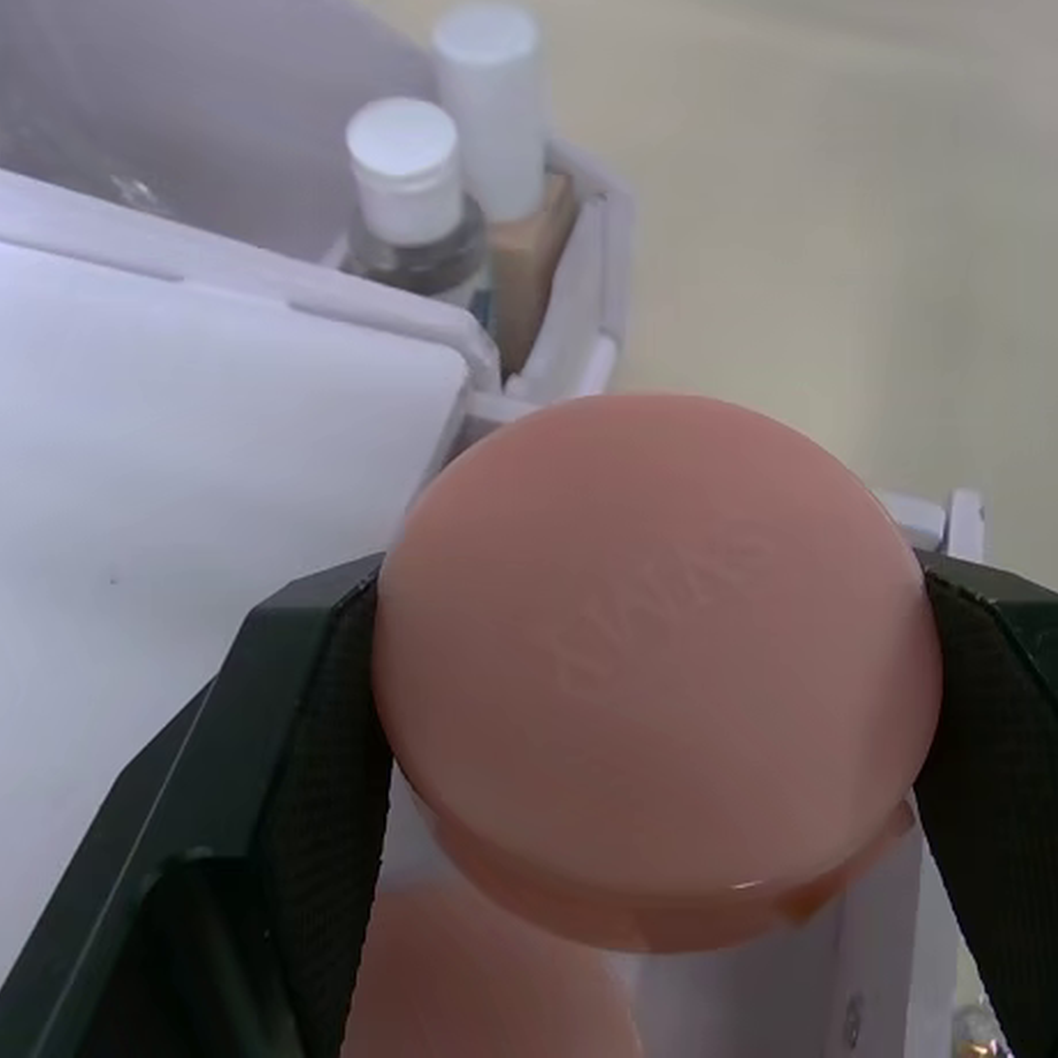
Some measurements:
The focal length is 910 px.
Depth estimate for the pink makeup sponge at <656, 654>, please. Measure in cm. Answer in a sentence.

The pink makeup sponge at <656, 654> lies at roughly 7.7 centimeters from the camera.

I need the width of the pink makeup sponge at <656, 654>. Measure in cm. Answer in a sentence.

To fit around the pink makeup sponge at <656, 654>, the fingers should spread 5.0 centimeters.

